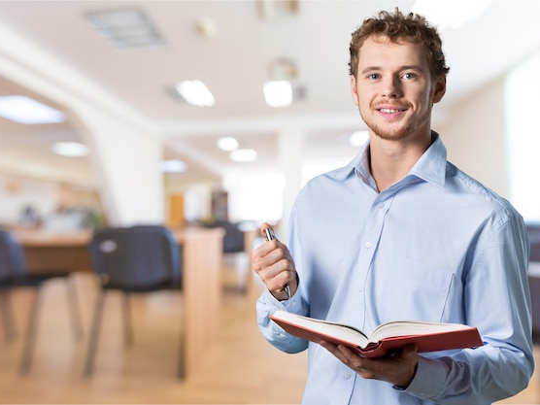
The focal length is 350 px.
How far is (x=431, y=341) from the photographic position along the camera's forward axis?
410mm

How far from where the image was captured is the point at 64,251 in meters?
2.62

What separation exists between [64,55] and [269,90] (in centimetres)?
216

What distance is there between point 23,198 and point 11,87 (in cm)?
822

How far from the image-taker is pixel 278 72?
1344 millimetres

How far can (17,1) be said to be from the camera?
1.91 metres

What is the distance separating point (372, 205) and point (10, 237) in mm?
2107

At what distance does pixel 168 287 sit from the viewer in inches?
76.4

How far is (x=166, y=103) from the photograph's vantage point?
80.8 inches

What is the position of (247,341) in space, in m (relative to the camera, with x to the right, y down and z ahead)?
(-0.14, 0.85, 2.12)

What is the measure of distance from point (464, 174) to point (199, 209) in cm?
695

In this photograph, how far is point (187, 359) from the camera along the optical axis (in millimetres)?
1772

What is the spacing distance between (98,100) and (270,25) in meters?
2.50

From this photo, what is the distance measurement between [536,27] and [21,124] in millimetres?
6212

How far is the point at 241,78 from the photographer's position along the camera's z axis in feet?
4.36

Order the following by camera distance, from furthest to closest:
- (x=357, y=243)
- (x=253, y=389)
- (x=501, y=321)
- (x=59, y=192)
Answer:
(x=59, y=192)
(x=253, y=389)
(x=357, y=243)
(x=501, y=321)

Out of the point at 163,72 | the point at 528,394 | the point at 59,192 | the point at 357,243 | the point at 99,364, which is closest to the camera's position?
the point at 357,243

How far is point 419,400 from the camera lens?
59 centimetres

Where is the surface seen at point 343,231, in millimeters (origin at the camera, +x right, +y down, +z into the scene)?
(141, 56, 666)

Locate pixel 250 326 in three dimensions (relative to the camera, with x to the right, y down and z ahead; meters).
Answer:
(-0.13, 0.84, 2.32)

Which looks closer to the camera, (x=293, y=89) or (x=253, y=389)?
(x=293, y=89)

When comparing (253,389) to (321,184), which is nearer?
(321,184)

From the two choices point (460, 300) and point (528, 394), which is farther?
point (528, 394)
